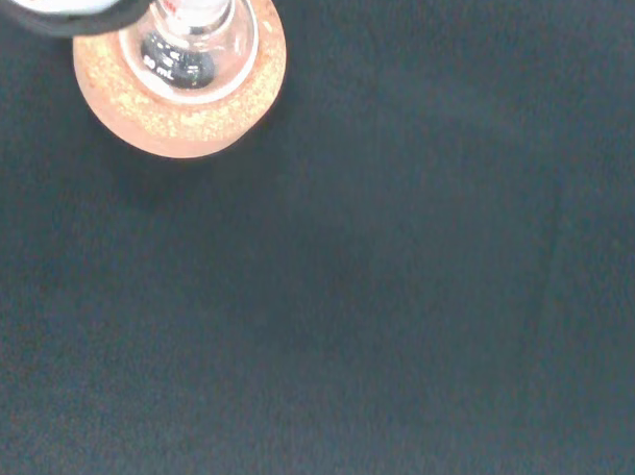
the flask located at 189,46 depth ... 224 mm
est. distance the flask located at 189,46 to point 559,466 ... 265 mm
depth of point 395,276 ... 297 mm
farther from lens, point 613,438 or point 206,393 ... Point 613,438
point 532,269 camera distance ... 326 mm
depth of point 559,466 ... 322 mm
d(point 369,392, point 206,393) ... 74 mm
